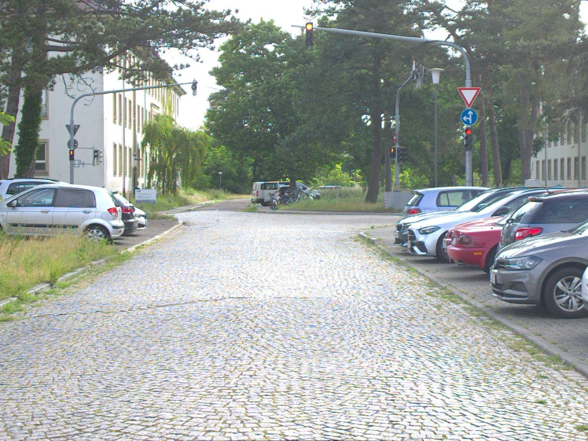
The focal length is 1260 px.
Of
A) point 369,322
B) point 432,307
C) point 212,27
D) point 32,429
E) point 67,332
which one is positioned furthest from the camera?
point 212,27

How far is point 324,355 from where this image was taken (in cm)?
1128

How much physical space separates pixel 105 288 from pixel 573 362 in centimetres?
928

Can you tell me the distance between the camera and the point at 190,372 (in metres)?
10.1

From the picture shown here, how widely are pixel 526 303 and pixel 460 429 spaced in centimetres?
717

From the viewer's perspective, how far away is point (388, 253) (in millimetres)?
28988

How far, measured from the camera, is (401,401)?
894 centimetres

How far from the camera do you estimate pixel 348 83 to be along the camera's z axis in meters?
70.7

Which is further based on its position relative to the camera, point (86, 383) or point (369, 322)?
point (369, 322)

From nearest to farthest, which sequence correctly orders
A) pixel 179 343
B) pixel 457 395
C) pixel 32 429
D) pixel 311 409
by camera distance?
pixel 32 429
pixel 311 409
pixel 457 395
pixel 179 343

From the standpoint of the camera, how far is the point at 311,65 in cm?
7188

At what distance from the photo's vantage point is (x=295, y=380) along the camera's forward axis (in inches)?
381

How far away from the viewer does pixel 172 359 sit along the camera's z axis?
10.8 metres

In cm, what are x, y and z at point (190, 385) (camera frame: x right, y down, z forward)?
(-78, 124, 950)

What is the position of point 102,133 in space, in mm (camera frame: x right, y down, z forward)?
(-11900, -5342, 78206)

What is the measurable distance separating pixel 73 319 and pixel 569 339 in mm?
5485

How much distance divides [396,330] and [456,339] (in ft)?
2.85

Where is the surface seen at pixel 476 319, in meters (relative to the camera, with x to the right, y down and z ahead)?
(2.17, 1.18, 15.04)

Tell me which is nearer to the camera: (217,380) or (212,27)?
(217,380)

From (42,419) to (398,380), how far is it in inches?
114

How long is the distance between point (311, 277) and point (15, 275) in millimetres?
5113

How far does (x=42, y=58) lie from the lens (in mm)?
45653

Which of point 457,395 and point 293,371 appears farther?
point 293,371
